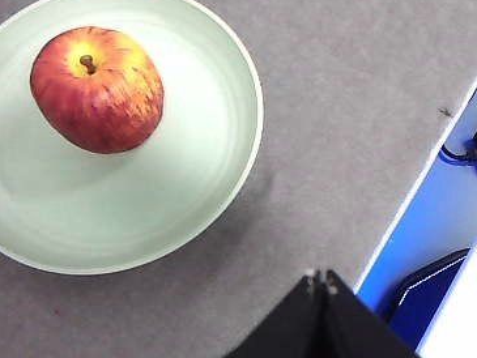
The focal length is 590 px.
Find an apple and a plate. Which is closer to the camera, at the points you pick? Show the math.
Apple: pixel (98, 89), depth ≈ 33.5 cm
Plate: pixel (49, 209), depth ≈ 37.7 cm
Depths: 33.5 < 37.7
Closer: apple
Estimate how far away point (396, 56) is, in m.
0.42
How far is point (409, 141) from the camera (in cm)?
39.9
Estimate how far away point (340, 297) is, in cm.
11.4
